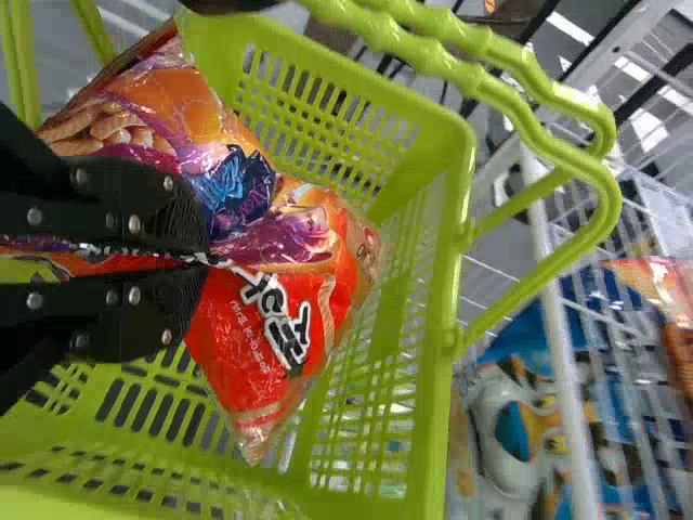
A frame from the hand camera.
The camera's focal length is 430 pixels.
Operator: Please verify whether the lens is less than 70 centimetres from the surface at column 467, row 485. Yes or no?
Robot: yes
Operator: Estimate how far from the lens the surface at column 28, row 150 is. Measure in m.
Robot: Somewhere near 0.100 metres.
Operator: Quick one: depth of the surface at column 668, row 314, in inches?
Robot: Somewhere near 14.8 inches.
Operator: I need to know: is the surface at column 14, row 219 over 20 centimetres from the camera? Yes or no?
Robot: no
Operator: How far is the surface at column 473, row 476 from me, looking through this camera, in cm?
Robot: It's about 41.5 centimetres away.
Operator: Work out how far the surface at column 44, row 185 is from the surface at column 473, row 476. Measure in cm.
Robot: The distance is about 43.3 centimetres.
